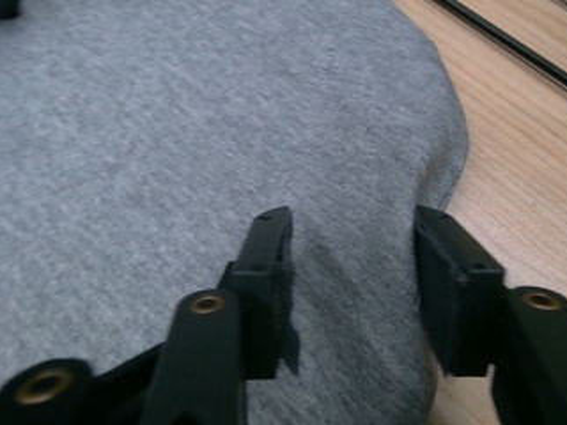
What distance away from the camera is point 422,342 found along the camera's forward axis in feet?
0.265

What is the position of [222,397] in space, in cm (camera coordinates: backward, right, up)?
(-5.1, -0.8, -2.4)

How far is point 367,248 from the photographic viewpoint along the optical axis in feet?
0.289

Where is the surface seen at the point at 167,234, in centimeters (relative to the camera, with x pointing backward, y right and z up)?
(-9.8, -2.9, -0.5)

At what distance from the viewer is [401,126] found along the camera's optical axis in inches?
3.83

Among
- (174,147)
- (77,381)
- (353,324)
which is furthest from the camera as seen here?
(174,147)

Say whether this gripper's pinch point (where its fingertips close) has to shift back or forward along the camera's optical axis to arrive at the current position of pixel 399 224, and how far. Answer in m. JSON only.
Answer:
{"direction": "back", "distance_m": 0.023}

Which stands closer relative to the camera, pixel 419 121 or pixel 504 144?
pixel 419 121

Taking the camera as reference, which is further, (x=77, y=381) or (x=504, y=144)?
(x=504, y=144)

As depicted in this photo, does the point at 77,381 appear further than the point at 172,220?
No

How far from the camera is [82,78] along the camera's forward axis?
0.424 feet

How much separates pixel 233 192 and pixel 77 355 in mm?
51

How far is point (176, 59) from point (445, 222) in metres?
0.098

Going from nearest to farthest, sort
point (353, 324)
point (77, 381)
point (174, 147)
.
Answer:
point (77, 381), point (353, 324), point (174, 147)

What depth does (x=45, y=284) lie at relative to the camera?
9.8cm

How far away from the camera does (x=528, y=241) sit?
4.18 inches

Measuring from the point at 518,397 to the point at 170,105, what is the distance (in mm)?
111

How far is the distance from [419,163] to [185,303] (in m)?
0.063

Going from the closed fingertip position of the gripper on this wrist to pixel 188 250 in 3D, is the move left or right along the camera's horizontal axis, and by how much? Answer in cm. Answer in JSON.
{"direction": "left", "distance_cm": 4.1}

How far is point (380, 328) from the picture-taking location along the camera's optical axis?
8.2 cm

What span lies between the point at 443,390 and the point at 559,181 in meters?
0.072

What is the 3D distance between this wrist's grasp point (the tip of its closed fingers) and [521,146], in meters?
0.064

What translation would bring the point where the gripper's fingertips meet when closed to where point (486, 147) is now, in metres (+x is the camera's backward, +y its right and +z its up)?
(-0.007, 0.046, 0.027)

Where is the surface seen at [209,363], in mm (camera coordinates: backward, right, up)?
(-54, -10, -21)

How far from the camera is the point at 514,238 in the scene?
107mm

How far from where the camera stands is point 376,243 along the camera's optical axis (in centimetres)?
8.8

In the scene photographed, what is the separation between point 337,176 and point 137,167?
0.054 metres
